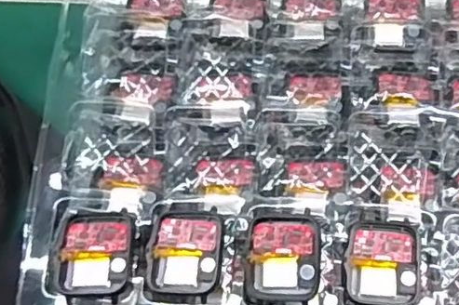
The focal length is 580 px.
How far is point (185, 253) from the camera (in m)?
0.288
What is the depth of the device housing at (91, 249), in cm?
29.3
